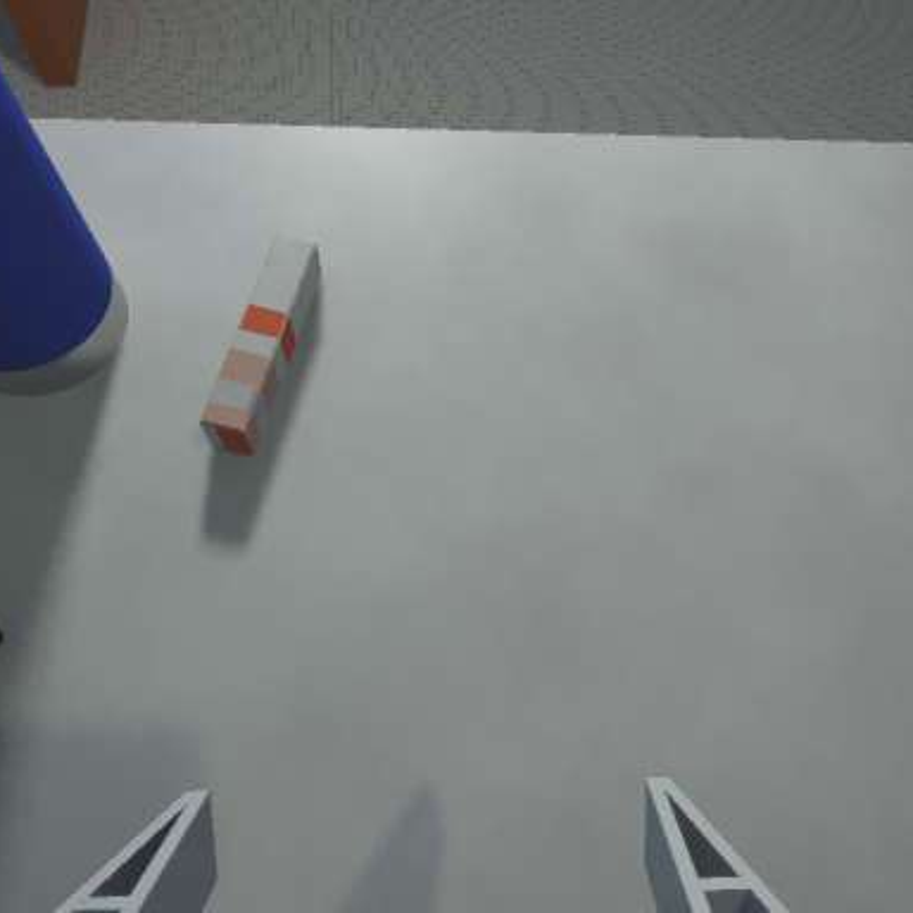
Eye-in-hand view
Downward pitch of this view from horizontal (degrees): 68 deg
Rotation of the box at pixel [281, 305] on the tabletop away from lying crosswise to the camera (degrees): 76 deg
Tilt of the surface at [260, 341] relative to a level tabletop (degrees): 1 deg
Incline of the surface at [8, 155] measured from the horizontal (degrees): 90 deg
